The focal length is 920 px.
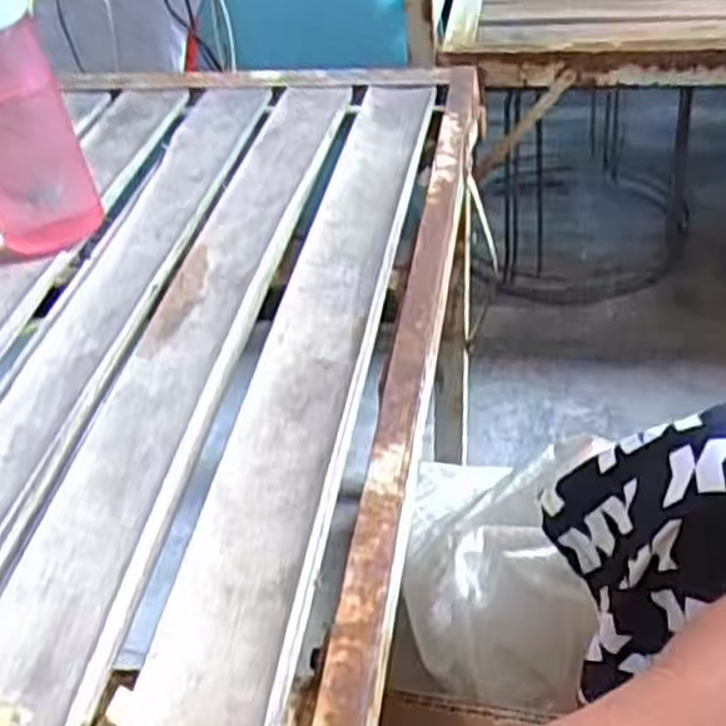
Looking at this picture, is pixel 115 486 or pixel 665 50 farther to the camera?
pixel 665 50

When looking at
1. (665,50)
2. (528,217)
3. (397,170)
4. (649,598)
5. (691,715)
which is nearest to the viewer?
(691,715)

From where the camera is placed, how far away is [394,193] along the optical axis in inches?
25.53

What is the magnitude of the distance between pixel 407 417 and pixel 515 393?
602mm

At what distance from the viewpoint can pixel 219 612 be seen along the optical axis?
40.5 centimetres

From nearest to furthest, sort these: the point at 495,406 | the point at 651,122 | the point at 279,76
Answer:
1. the point at 279,76
2. the point at 495,406
3. the point at 651,122

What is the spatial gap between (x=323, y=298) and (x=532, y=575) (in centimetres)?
27.1

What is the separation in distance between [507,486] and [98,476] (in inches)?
17.66

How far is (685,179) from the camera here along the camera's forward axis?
137.1 cm

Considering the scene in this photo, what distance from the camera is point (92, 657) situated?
0.39 metres

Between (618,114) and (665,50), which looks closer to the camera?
(665,50)

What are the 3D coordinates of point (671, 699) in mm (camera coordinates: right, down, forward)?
(82, 89, 245)

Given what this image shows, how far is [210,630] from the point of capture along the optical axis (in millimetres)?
399

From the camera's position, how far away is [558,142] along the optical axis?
1522mm

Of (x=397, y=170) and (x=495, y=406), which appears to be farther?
(x=495, y=406)

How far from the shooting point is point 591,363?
110.5 cm

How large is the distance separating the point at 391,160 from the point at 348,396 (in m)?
0.25

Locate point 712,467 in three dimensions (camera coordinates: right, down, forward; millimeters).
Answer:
(140, 42, 361)

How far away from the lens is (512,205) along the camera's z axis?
1393mm

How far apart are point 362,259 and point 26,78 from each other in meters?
0.23

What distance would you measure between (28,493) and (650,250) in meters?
0.99

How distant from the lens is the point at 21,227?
24.05 inches

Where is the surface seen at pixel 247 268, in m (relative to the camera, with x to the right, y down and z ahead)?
(-0.071, -0.059, 0.578)
